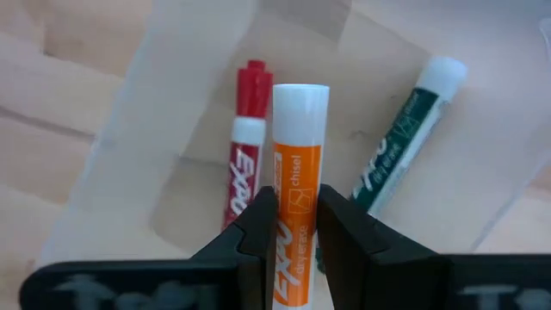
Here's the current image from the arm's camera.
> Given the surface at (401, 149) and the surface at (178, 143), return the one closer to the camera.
the surface at (401, 149)
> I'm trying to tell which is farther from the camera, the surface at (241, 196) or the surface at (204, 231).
the surface at (204, 231)
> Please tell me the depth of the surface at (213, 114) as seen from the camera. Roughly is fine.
16 cm
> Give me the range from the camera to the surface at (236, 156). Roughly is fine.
14 cm
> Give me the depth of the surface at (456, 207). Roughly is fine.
15 cm
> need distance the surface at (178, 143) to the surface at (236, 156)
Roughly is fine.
4 cm
